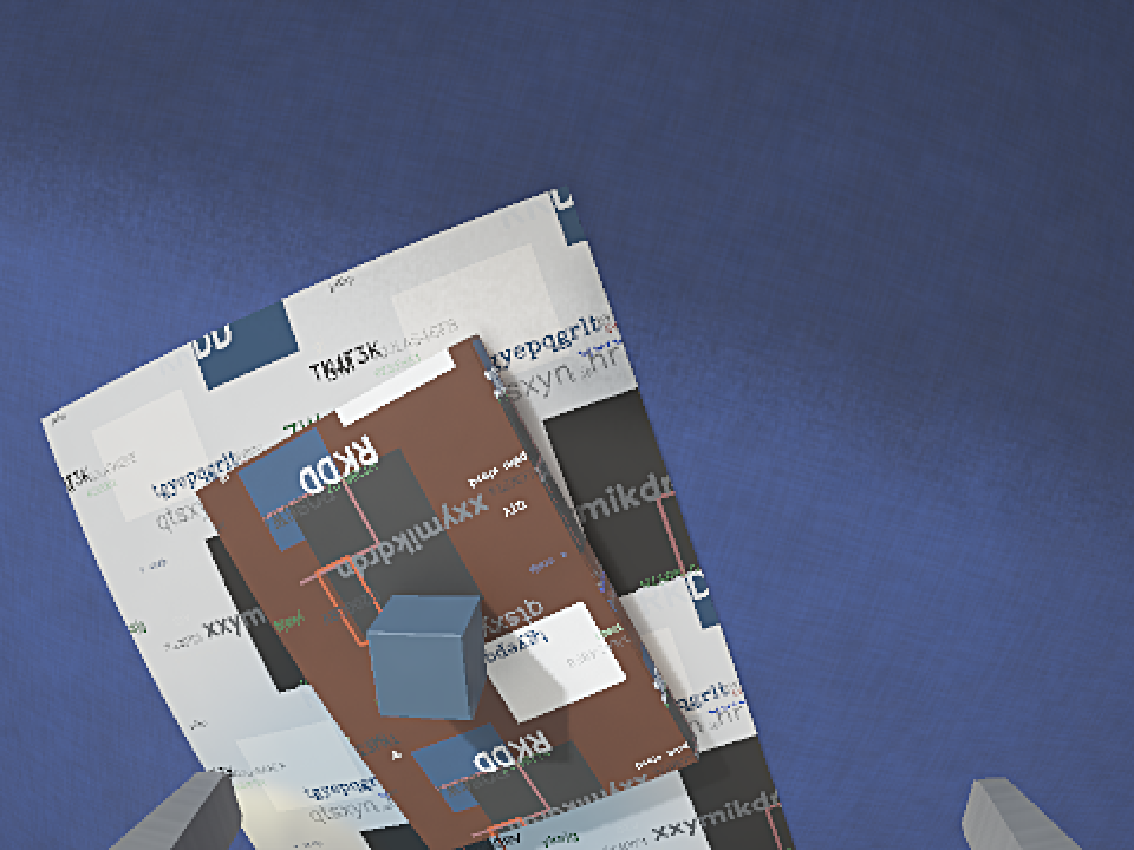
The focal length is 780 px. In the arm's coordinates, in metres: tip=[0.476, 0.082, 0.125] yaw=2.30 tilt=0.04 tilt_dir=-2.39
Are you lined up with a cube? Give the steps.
Cube: pixel (428, 657)
Spot straight below the gripper: (615, 473)
Offset right in the image ≈ -0.063 m
Offset up in the image ≈ -0.051 m
Image right, in the arm's axes = (cos(yaw), sin(yaw)) = (cos(2.30), sin(2.30)) = (-0.666, 0.746)
Image up, in the arm's axes = (-sin(yaw), cos(yaw)) = (-0.746, -0.666)
Move = offset right × image right + offset up × image up = -0.063 × (-0.666, 0.746) + (-0.051) × (-0.746, -0.666) = (0.080, -0.013) m
New position = tip + move = (0.476, 0.082) + (0.080, -0.013) = (0.556, 0.069) m
Distance to move = √(0.080² + (-0.013)²) = 0.081 m
Lined up (within 0.02 m)? 0.081 ≥ 0.02, so no
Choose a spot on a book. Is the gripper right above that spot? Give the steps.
Book: pixel (452, 530)
Spot straight below the gripper: (615, 473)
Offset right in the image ≈ -0.059 m
Offset up in the image ≈ -0.017 m
Image right, in the arm's axes = (cos(yaw), sin(yaw)) = (cos(2.30), sin(2.30)) = (-0.666, 0.746)
Image up, in the arm's axes = (-sin(yaw), cos(yaw)) = (-0.746, -0.666)
Move = offset right × image right + offset up × image up = -0.059 × (-0.666, 0.746) + (-0.017) × (-0.746, -0.666) = (0.052, -0.033) m
New position = tip + move = (0.476, 0.082) + (0.052, -0.033) = (0.528, 0.049) m
Distance to move = √(0.052² + (-0.033)²) = 0.062 m
Lined up (within 0.02 m)? 0.062 ≥ 0.02, so no
